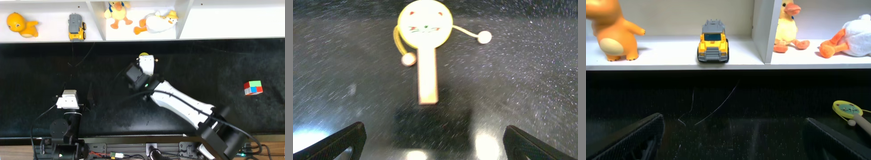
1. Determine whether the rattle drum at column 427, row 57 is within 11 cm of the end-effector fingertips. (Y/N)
Y.
